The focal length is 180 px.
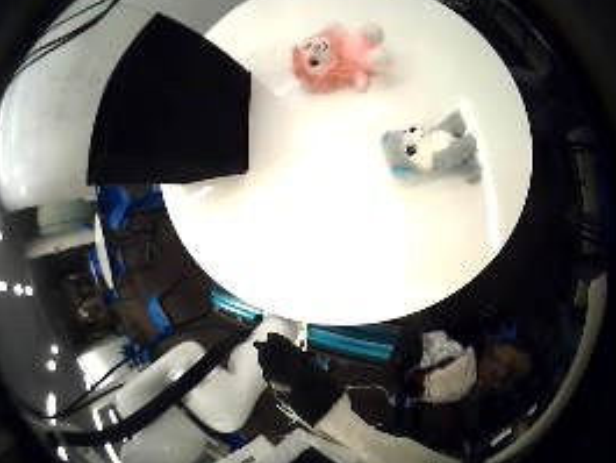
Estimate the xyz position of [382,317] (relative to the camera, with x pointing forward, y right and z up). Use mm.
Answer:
(309, 149, -167)

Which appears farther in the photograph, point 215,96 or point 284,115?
point 284,115

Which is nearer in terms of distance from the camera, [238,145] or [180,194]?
[238,145]

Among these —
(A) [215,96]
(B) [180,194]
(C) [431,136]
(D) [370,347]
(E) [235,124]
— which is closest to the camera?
(C) [431,136]

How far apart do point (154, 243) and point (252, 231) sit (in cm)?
258.3

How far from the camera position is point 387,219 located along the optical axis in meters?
0.29

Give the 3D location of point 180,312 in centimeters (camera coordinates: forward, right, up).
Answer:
(194.5, -180.5, -116.8)

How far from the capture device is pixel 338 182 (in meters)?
0.31

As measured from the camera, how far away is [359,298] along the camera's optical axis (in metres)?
0.32

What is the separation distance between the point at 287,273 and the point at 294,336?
0.541 feet

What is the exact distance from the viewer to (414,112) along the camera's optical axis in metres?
0.24

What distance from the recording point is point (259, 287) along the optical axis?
398 mm

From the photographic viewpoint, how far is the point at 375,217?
0.29 meters

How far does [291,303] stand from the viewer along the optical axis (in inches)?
14.73

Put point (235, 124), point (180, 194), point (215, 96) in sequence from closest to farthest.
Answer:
point (215, 96) → point (235, 124) → point (180, 194)

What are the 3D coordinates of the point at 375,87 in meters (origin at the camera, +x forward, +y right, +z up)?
(0.256, 0.130, 0.265)

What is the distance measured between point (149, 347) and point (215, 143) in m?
1.88

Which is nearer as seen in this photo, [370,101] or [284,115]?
[370,101]

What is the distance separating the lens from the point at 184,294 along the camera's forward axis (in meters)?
1.82

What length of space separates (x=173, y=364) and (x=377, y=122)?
1.772 ft

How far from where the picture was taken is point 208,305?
1.69 meters

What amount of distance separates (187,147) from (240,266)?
293 mm

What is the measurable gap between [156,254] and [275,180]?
2682 mm
